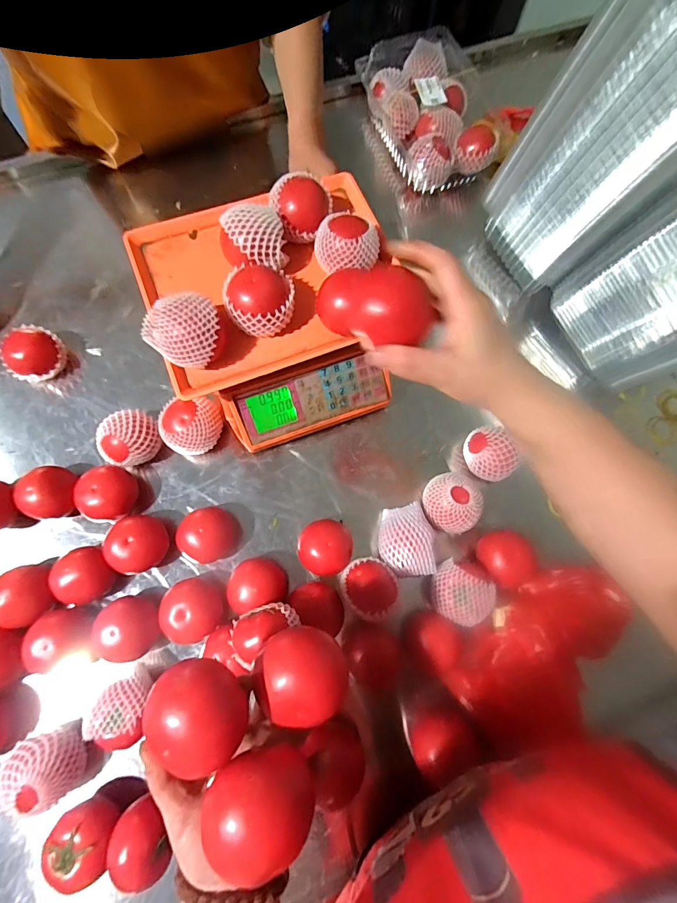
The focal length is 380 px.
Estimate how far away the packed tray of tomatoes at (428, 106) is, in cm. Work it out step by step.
Endpoints: (401, 36), (455, 187)
Physical size ≈ 27.5 cm
Apparent size = √((455 − 401)² + (187 − 36)²) = 160 px
Depth = focal length × physical size ÷ apparent size = 380 × 27.5 ÷ 160 = 65.3 cm
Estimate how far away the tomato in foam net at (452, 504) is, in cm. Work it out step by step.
Endpoints: (452, 472), (452, 536)
Physical size ≈ 8.2 cm
Apparent size = 536 − 472 = 64 px
Depth = focal length × physical size ÷ apparent size = 380 × 8.2 ÷ 64 = 48.7 cm
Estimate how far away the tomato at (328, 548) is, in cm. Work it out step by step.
Endpoints: (325, 519), (325, 577)
Physical size ≈ 7.4 cm
Apparent size = 577 − 519 = 58 px
Depth = focal length × physical size ÷ apparent size = 380 × 7.4 ÷ 58 = 48.5 cm
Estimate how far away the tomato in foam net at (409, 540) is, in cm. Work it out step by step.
Endpoints: (410, 503), (410, 577)
Physical size ≈ 9.2 cm
Apparent size = 577 − 503 = 74 px
Depth = focal length × physical size ÷ apparent size = 380 × 9.2 ÷ 74 = 47.2 cm
